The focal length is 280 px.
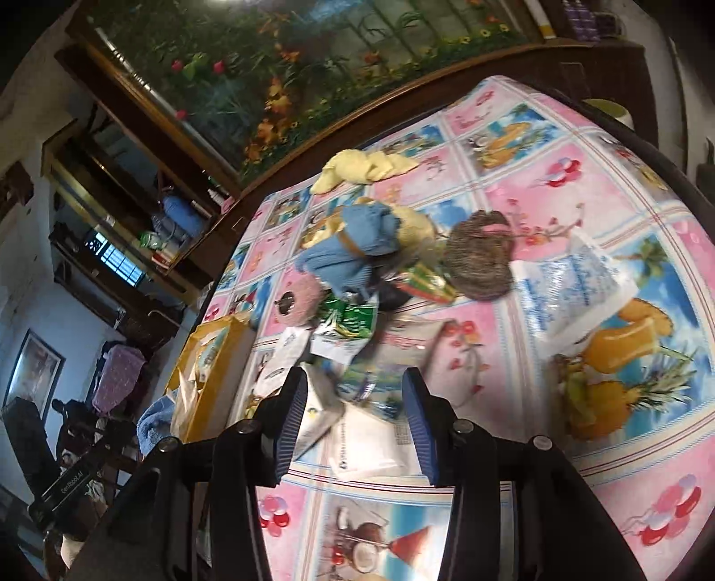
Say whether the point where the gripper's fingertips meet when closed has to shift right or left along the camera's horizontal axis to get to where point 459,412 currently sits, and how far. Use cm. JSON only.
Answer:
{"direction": "right", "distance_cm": 6.6}

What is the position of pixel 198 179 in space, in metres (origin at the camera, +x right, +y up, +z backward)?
(-0.987, 0.788, -1.420)

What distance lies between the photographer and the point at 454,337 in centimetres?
19.3

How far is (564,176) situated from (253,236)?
602 millimetres

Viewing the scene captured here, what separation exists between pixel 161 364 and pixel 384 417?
3941 millimetres

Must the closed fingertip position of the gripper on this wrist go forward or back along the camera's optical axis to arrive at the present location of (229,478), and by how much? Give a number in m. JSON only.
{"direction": "back", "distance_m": 0.075}

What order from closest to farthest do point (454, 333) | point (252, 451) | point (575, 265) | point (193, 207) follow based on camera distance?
1. point (252, 451)
2. point (575, 265)
3. point (454, 333)
4. point (193, 207)

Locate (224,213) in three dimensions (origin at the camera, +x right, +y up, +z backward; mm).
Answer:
(-767, 534, -1443)

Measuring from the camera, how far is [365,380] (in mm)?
198

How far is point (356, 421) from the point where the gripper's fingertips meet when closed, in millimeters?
77

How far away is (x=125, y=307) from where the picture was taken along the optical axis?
2.82m

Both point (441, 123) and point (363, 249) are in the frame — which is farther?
point (441, 123)

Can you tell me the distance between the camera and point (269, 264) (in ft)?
1.55

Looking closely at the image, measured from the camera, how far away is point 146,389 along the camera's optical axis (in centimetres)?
296.9

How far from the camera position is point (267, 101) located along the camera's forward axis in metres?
1.03

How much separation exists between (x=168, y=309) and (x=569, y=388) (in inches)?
167.38

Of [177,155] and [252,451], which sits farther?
[177,155]

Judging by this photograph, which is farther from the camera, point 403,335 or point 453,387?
point 403,335

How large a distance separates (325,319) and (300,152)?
1.24 metres

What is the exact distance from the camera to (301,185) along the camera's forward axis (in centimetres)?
64.7

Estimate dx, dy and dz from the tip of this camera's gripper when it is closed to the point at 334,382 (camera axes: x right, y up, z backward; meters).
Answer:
(-0.018, -0.029, -0.094)

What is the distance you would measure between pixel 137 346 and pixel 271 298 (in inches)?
172.45

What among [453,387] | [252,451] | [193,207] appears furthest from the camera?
[193,207]

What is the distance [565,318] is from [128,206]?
2.61 meters

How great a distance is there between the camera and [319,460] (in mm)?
196

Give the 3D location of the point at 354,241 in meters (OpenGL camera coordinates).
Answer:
(0.000, 0.040, -0.176)

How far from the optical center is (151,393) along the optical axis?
2.76 meters
